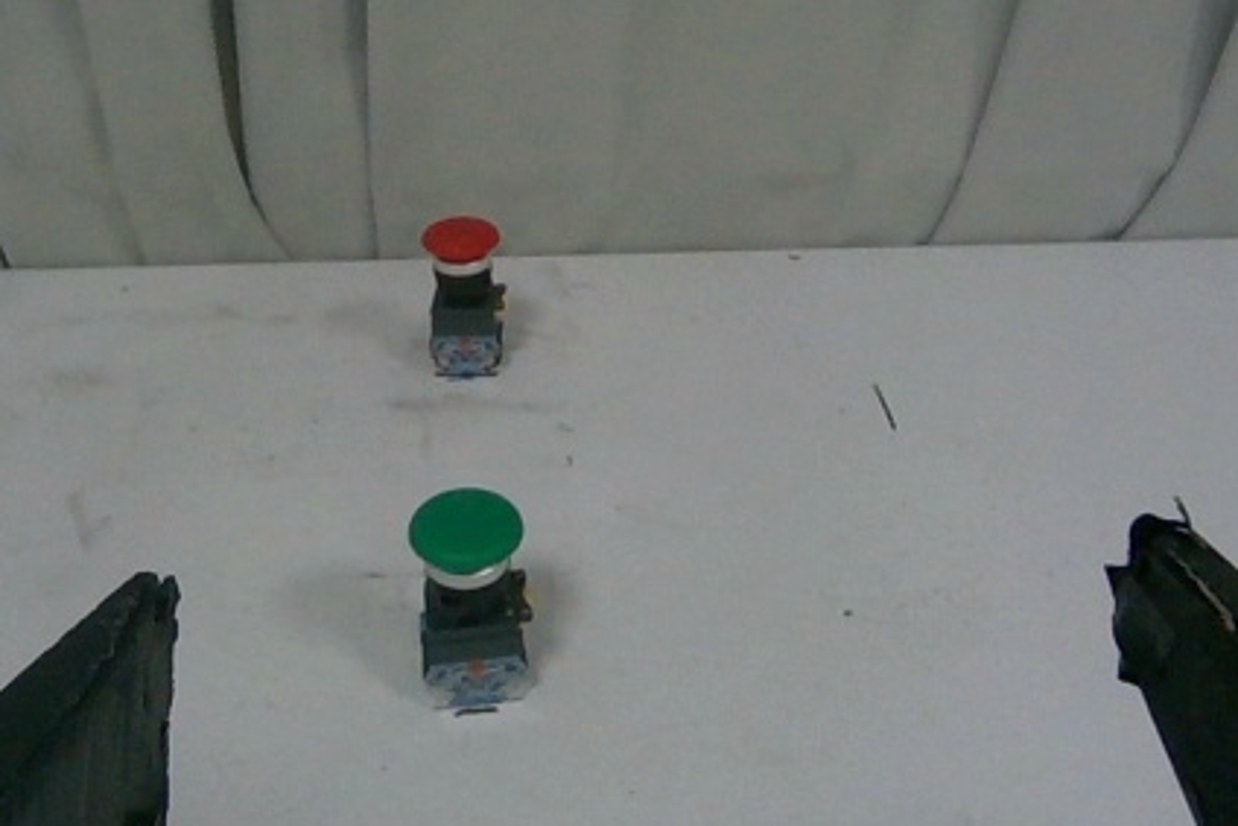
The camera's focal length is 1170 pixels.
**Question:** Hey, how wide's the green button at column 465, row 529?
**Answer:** 0.036 m

